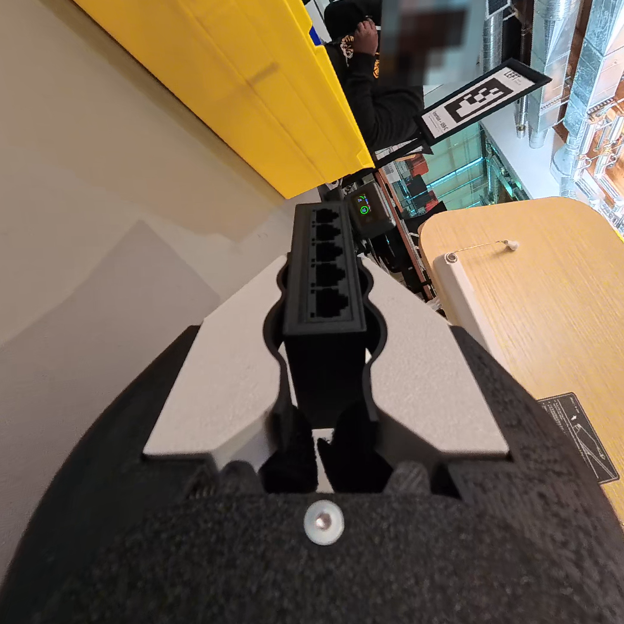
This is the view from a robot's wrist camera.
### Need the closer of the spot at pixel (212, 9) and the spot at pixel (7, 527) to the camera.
spot at pixel (7, 527)

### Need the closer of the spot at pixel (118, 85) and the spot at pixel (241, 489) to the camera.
spot at pixel (241, 489)

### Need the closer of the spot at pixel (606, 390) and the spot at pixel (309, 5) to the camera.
spot at pixel (606, 390)

